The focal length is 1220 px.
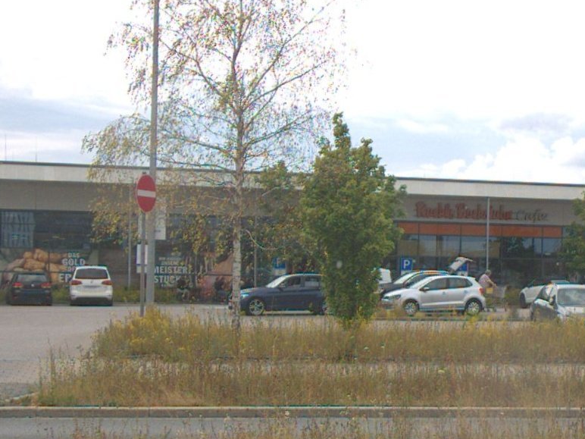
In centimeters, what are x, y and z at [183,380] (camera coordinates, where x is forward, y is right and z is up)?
(1420, -126, -177)

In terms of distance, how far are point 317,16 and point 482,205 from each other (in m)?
50.1

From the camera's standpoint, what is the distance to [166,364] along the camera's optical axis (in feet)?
50.7

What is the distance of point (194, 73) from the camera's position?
73.0 ft

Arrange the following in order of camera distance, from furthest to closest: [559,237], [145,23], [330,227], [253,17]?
[559,237] > [330,227] > [145,23] > [253,17]

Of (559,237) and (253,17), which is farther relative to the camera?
(559,237)

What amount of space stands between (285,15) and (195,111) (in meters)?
2.57

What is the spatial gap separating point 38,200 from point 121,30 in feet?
147

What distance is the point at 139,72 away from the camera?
2153cm

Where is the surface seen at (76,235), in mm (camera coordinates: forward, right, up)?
(66037, -11432, -825)

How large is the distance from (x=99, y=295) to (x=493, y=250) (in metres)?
31.5

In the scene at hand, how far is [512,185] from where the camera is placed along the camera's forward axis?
218 ft

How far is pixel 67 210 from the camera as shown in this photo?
66.0 metres

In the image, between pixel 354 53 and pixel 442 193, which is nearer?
pixel 354 53

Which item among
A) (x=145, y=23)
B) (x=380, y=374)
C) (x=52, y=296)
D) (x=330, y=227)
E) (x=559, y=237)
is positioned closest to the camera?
(x=380, y=374)

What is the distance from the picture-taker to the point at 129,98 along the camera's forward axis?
2166 cm

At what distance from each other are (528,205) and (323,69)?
51.1m

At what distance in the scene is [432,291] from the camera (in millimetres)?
45025

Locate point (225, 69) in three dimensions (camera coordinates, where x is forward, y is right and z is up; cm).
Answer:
(2135, -114, 245)

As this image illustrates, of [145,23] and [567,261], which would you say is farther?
[567,261]

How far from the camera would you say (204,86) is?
2137 cm

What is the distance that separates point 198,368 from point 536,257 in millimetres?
58501

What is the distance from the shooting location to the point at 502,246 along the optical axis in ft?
233
